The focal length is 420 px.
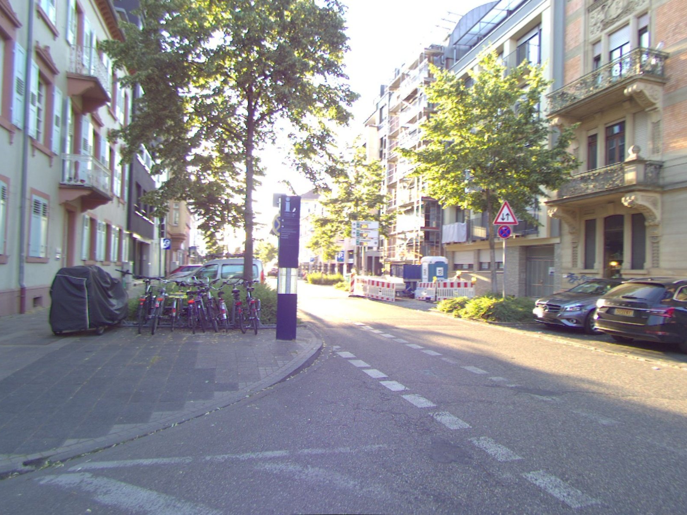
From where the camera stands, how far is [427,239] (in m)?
30.5

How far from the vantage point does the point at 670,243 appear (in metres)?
14.8

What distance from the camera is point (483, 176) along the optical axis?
1448 cm

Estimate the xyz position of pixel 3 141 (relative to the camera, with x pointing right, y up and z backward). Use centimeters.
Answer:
(-804, 264, -1000)

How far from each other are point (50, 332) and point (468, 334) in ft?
28.2

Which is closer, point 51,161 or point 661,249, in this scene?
point 51,161

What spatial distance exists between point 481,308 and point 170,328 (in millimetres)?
9265

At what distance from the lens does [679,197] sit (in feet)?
47.8

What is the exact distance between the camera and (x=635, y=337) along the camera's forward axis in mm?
9968

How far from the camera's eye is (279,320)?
334 inches

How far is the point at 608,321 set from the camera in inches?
362

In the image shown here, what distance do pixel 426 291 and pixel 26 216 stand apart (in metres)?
17.2

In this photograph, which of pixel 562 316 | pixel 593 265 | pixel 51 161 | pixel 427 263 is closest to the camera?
pixel 562 316

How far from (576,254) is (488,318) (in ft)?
27.4

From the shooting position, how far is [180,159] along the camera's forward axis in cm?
1237

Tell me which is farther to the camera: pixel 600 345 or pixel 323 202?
pixel 323 202

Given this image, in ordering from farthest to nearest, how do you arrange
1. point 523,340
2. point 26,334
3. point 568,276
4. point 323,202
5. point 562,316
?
point 323,202 → point 568,276 → point 562,316 → point 523,340 → point 26,334

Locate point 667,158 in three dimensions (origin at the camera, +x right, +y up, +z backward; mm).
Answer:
(11406, 3348, -14908)

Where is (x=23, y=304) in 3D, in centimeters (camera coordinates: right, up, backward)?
(-848, -121, -1119)

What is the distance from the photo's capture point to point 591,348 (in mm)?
8768

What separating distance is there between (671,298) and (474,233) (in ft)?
57.9

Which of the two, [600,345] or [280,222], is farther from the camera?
[600,345]

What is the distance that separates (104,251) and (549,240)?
2112 cm
